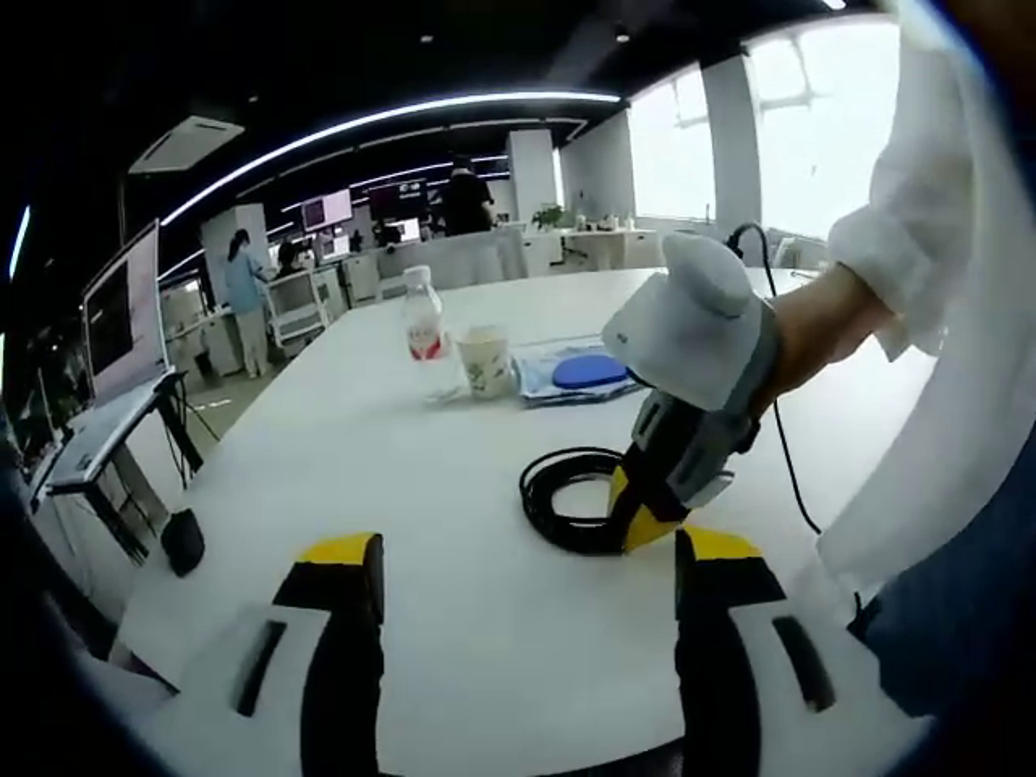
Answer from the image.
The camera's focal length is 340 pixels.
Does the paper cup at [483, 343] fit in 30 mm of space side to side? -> no
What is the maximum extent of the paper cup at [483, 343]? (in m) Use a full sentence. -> The longest visible dimension of the paper cup at [483, 343] is 0.10 m.
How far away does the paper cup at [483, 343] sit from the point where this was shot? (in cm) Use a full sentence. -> The estimated depth of the paper cup at [483, 343] from the camera is 40 cm.
